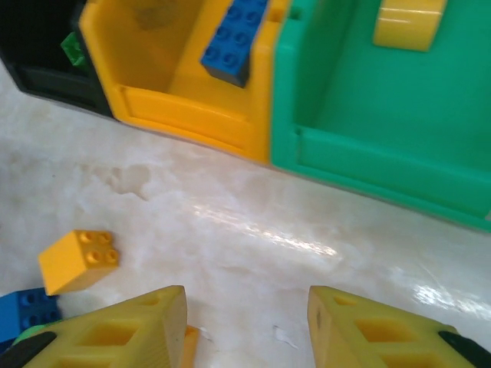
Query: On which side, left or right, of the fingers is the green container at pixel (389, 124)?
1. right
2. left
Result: 1. right
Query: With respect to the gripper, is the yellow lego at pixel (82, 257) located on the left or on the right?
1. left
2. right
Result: 1. left
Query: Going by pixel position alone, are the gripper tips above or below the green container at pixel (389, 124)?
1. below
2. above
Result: 1. below
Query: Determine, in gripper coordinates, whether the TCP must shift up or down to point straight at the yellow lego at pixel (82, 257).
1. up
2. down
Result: 2. down
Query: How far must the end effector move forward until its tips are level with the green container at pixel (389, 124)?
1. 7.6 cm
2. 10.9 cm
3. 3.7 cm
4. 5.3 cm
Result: 2. 10.9 cm
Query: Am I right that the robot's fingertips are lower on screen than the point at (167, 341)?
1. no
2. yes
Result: 1. no
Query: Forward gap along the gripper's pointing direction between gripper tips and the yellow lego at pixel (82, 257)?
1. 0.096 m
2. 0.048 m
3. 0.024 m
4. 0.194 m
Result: 1. 0.096 m
